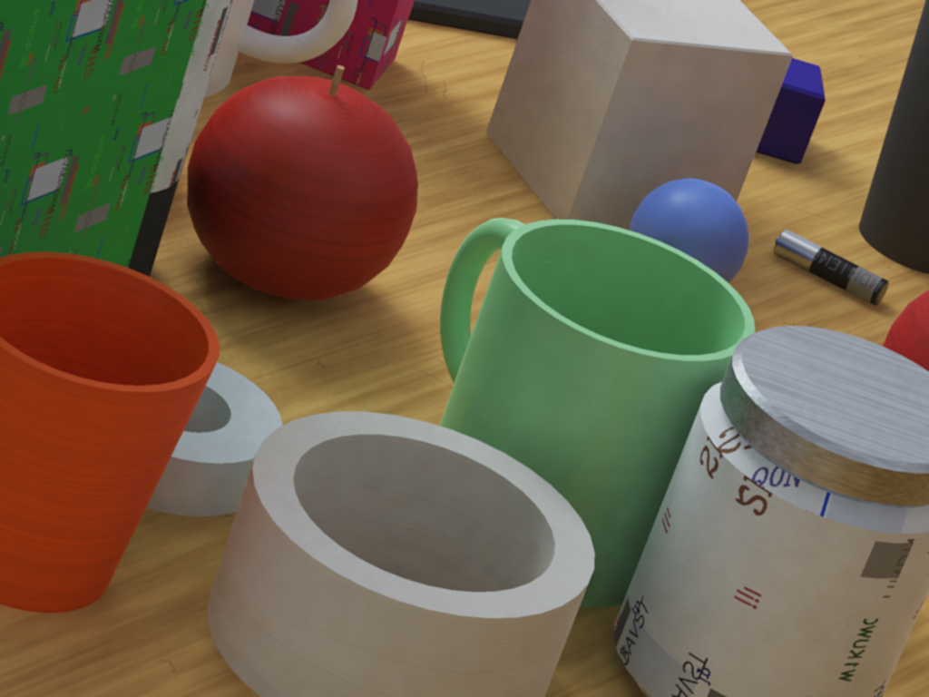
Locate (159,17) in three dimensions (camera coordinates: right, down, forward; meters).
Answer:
(-0.088, -0.096, 0.986)

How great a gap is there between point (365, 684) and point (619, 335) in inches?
7.41

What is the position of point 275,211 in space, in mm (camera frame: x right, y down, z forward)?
(-61, -44, 1092)

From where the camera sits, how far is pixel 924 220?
129.9 centimetres

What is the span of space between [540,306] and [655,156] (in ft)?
0.882

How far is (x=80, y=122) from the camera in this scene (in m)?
0.977

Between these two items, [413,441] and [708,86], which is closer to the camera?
[413,441]

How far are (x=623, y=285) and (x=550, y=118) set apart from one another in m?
0.214

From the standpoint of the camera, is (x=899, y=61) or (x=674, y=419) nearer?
(x=674, y=419)

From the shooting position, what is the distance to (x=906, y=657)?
105.6 centimetres

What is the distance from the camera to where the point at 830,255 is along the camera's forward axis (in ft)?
4.175

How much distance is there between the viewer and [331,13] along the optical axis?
4.085 ft

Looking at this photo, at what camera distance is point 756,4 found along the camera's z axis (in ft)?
4.940

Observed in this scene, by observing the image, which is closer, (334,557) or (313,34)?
(334,557)

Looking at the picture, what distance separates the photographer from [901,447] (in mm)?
942

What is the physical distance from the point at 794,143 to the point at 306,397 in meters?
0.345

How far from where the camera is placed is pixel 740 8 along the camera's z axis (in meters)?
1.266
